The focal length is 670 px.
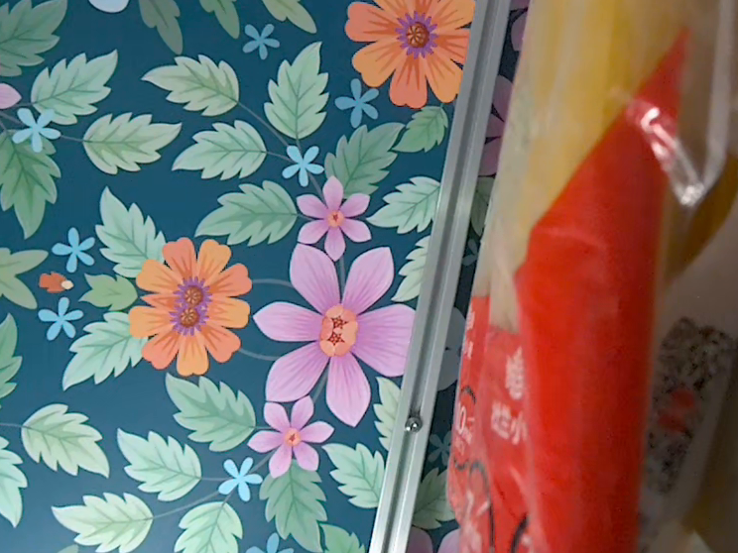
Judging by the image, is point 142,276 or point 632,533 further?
point 142,276

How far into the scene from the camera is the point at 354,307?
0.61 m

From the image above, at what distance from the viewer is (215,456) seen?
623 mm

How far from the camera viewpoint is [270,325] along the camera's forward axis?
2.011 feet

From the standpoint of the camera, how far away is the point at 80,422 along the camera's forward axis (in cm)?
63.1

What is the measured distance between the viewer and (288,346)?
613 millimetres

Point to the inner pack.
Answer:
(582,369)

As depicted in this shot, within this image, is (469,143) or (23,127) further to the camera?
(23,127)

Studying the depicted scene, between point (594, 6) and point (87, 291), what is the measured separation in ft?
1.97

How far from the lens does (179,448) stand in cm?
62.5

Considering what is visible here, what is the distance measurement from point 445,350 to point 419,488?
0.12 m

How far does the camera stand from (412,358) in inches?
22.50

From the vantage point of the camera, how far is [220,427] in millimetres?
621

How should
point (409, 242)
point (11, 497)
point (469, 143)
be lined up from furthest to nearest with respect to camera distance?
point (11, 497) → point (409, 242) → point (469, 143)

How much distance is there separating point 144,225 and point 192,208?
0.125 ft

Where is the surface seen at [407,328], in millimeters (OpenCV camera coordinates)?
(40, 42, 603)

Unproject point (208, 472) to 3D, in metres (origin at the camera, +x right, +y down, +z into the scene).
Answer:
(-0.117, 0.148, 0.624)

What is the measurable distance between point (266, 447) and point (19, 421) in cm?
18.2
